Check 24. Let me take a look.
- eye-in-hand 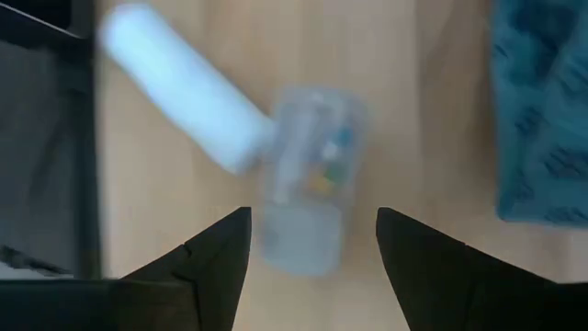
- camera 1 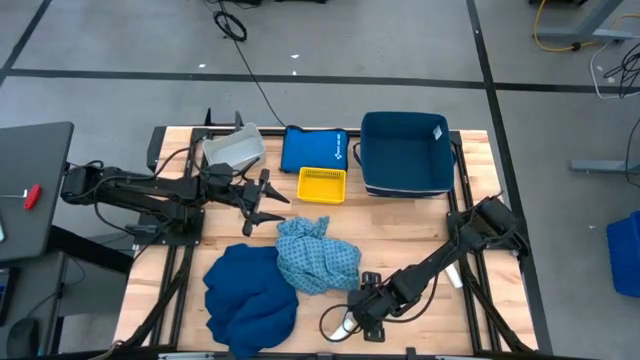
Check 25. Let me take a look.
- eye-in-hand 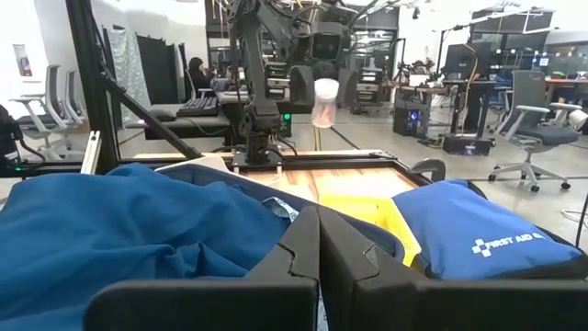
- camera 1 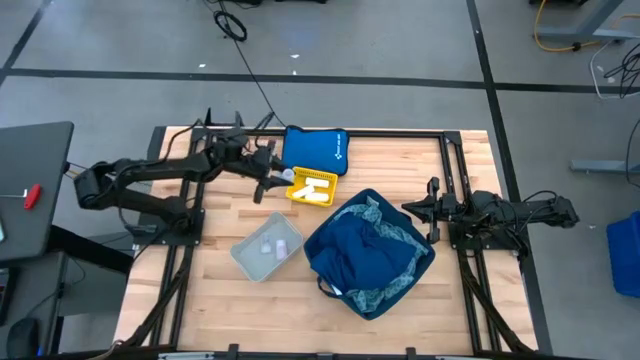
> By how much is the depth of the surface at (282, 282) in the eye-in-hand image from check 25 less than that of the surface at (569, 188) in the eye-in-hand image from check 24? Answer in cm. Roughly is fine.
5 centimetres
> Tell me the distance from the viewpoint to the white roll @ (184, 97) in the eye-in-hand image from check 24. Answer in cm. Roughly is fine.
12 centimetres
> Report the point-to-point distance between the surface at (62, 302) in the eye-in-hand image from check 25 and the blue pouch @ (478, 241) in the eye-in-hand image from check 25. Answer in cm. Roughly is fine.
38 centimetres
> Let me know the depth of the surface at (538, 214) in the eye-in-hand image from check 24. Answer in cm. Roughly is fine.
9 centimetres
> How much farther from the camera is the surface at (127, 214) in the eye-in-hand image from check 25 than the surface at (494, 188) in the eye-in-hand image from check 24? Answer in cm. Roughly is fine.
9 centimetres
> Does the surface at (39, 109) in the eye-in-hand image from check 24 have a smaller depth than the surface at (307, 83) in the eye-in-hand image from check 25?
yes
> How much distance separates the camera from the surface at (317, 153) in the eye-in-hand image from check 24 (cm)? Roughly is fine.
10 centimetres
